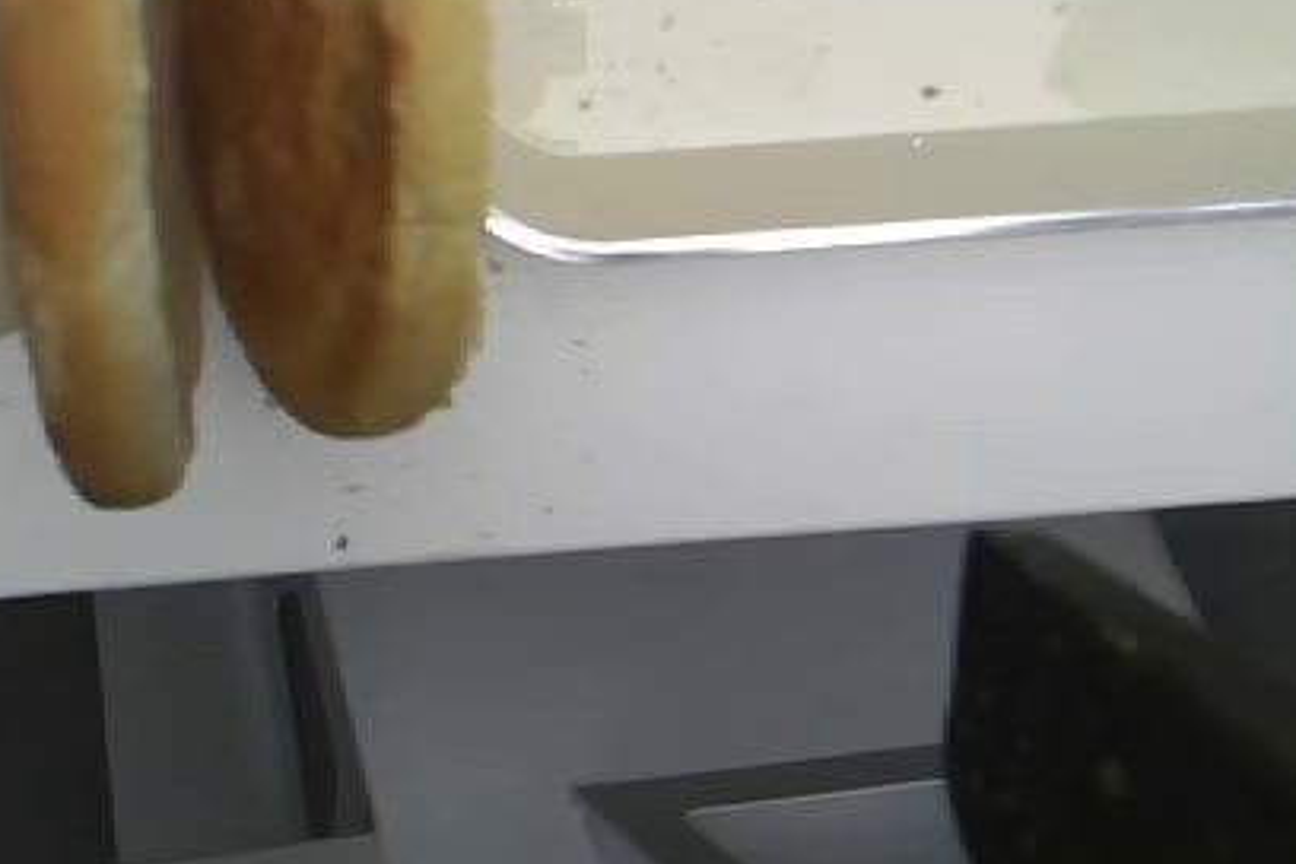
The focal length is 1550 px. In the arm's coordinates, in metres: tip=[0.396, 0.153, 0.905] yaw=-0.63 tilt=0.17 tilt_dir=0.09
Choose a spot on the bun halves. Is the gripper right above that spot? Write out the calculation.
Bun halves: at (252, 109)
Going straight down, the gripper lands at: (368, 399)
Gap right in the picture ≈ -0.012 m
Gap up in the picture ≈ 0.030 m
Picture right, in the arm's axes = (cos(yaw), sin(yaw)) = (cos(-0.63), sin(-0.63)) = (0.808, -0.589)
Picture up, in the arm's axes = (-sin(yaw), cos(yaw)) = (0.589, 0.808)
Move = gap right × picture right + gap up × picture up = -0.012 × (0.808, -0.589) + 0.030 × (0.589, 0.808) = (0.008, 0.031) m
Target = tip + move = (0.396, 0.153) + (0.008, 0.031) = (0.404, 0.184) m
Distance to move = √(0.008² + 0.031²) = 0.032 m
Lined up (within 0.02 m)? 0.032 ≥ 0.02, so no
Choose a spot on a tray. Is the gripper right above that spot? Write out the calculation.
Tray: at (840, 189)
Going straight down, the gripper lands at: (368, 399)
Gap right in the picture ≈ 0.077 m
Gap up in the picture ≈ 0.012 m
Picture right, in the arm's axes = (cos(yaw), sin(yaw)) = (cos(-0.63), sin(-0.63)) = (0.808, -0.589)
Picture up, in the arm's axes = (-sin(yaw), cos(yaw)) = (0.589, 0.808)
Move = gap right × picture right + gap up × picture up = 0.077 × (0.808, -0.589) + 0.012 × (0.589, 0.808) = (0.069, -0.036) m
Target = tip + move = (0.396, 0.153) + (0.069, -0.036) = (0.465, 0.117) m
Distance to move = √(0.069² + (-0.036)²) = 0.078 m
Lined up (within 0.02 m)? 0.078 ≥ 0.02, so no
